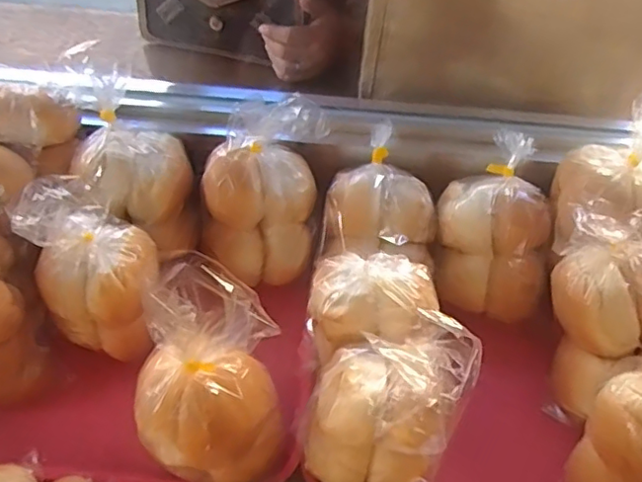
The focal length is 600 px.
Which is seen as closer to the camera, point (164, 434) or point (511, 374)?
point (164, 434)

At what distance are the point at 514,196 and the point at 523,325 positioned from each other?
0.548 ft

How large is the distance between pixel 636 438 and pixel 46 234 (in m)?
0.45

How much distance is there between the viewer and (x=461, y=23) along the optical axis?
0.59 meters

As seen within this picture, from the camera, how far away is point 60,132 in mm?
563

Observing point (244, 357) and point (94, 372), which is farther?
point (94, 372)

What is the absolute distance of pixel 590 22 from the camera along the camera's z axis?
1.901 feet

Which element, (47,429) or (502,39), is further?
(502,39)

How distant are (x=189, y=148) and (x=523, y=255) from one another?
0.34 m

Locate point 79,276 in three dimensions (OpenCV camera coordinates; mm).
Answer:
(-197, 29, 487)

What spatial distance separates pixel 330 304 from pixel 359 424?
96 mm

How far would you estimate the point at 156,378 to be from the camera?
42.0 cm

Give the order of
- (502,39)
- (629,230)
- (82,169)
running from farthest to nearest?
(502,39) → (82,169) → (629,230)

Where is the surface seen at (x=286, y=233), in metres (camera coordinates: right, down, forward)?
(-0.032, -0.007, 0.568)

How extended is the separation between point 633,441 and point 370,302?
21.1 cm

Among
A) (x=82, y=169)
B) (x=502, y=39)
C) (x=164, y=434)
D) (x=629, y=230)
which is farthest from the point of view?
(x=502, y=39)

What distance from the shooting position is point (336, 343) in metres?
0.48

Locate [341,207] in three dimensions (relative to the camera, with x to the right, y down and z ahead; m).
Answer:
(0.019, -0.031, 0.557)

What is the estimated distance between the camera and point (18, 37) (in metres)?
0.74

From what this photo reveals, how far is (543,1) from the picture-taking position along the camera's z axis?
56.8 centimetres

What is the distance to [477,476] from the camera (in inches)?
24.41

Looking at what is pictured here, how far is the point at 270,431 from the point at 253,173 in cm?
22.3

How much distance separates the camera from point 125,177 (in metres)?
0.54
